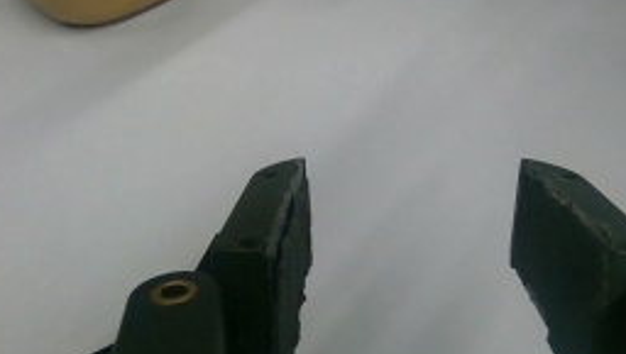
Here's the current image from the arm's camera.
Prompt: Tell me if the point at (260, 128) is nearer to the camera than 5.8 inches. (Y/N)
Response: N.

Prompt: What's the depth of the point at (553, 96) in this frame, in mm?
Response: Roughly 226 millimeters.

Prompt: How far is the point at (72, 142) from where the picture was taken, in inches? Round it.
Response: Roughly 8 inches.

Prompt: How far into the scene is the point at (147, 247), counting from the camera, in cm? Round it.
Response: Roughly 19 centimeters.

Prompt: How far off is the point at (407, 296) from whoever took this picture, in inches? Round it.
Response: Roughly 7 inches.

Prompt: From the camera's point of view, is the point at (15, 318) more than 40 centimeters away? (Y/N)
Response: N.

